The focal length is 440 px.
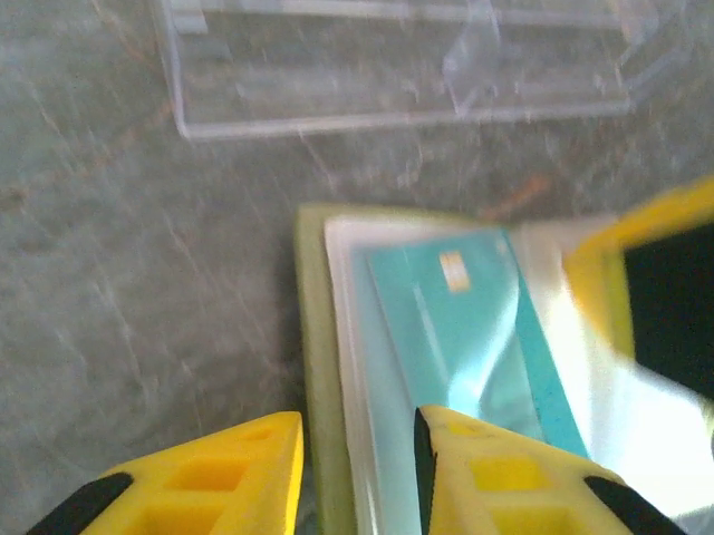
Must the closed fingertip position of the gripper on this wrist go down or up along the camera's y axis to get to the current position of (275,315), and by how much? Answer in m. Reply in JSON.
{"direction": "up", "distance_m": 0.021}

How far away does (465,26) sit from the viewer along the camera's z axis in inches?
6.04

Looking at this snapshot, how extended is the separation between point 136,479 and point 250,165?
0.094m

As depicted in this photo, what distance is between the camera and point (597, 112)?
0.637 feet

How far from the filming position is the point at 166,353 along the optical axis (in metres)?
0.113

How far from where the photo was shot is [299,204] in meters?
0.136

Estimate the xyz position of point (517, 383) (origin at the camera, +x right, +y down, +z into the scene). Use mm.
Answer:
(47, 33, 125)

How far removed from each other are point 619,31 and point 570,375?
15.7 cm

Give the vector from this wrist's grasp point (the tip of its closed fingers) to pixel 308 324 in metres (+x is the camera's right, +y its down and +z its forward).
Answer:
(-0.013, -0.019, 0.029)

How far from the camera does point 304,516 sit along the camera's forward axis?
0.371 ft

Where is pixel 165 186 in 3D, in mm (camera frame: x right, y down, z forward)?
(-53, -23, 124)

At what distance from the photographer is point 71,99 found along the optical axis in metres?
0.120

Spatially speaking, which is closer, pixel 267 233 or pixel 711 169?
pixel 267 233

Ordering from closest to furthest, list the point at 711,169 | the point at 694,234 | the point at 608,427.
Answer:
1. the point at 694,234
2. the point at 608,427
3. the point at 711,169

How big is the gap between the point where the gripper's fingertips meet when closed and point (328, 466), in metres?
0.026

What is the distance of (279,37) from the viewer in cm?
14.7

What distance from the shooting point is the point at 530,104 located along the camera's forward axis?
0.180m

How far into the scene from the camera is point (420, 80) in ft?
0.535

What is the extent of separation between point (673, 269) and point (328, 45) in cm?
12.6

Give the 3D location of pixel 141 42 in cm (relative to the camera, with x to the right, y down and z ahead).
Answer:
(-6.3, -6.8, 13.1)

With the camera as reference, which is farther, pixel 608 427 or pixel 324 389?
pixel 608 427

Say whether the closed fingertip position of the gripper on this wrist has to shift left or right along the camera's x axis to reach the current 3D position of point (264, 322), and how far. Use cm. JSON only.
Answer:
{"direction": "left", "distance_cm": 2.6}

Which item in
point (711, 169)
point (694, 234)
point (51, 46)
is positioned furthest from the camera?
point (711, 169)

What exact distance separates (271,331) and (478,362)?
58mm

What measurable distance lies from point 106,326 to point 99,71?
7.3 centimetres

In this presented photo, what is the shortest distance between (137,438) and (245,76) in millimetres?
110

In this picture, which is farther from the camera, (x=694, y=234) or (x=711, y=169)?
(x=711, y=169)
